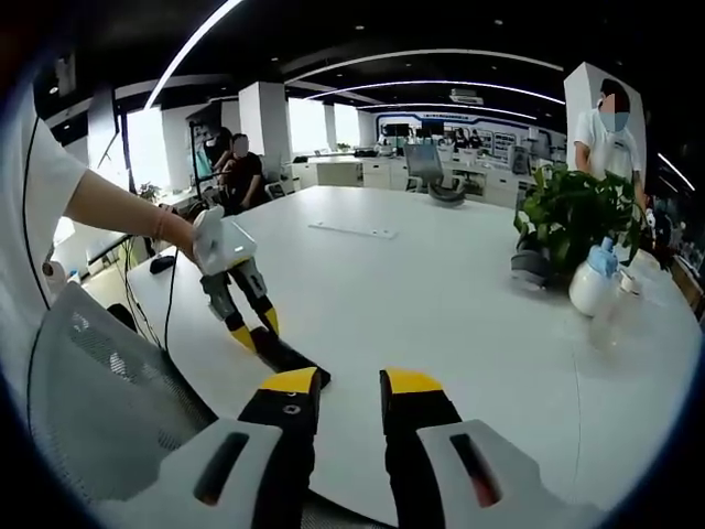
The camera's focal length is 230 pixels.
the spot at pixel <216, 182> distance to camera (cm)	203.4
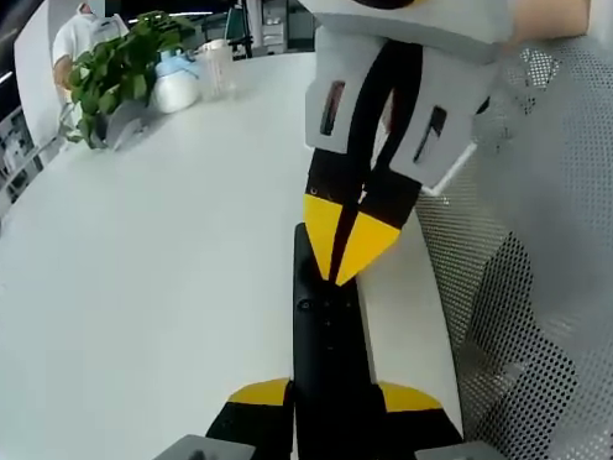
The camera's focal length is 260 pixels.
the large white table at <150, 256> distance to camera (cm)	19.7
